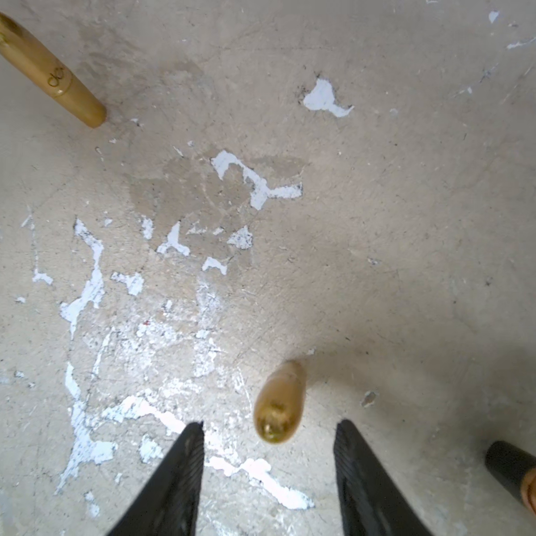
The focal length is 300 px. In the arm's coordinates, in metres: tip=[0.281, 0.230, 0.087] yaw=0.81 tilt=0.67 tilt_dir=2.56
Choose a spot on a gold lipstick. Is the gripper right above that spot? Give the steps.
Gold lipstick: pixel (279, 405)
Going straight down, the gripper lands at: (270, 432)
Error right in the image ≈ 0.002 m
Error up in the image ≈ 0.008 m
Image right, in the arm's axes = (cos(yaw), sin(yaw)) = (cos(0.81), sin(0.81)) = (0.689, 0.724)
Image up, in the arm's axes = (-sin(yaw), cos(yaw)) = (-0.724, 0.689)
Move = error right × image right + error up × image up = 0.002 × (0.689, 0.724) + 0.008 × (-0.724, 0.689) = (-0.004, 0.007) m
Goal = tip + move = (0.281, 0.230) + (-0.004, 0.007) = (0.277, 0.237) m
Length of the move = √((-0.004)² + 0.007²) = 0.008 m
Lined up (within 0.02 m)? 0.008 < 0.02, so yes
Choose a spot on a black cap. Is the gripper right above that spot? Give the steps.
Black cap: pixel (510, 466)
Going straight down, the gripper lands at: (270, 432)
Error right in the image ≈ 0.101 m
Error up in the image ≈ -0.024 m
Image right, in the arm's axes = (cos(yaw), sin(yaw)) = (cos(0.81), sin(0.81)) = (0.689, 0.724)
Image up, in the arm's axes = (-sin(yaw), cos(yaw)) = (-0.724, 0.689)
Move = error right × image right + error up × image up = 0.101 × (0.689, 0.724) + (-0.024) × (-0.724, 0.689) = (0.087, 0.057) m
Goal = tip + move = (0.281, 0.230) + (0.087, 0.057) = (0.368, 0.287) m
Length of the move = √(0.087² + 0.057²) = 0.104 m
Lined up (within 0.02 m)? 0.104 ≥ 0.02, so no
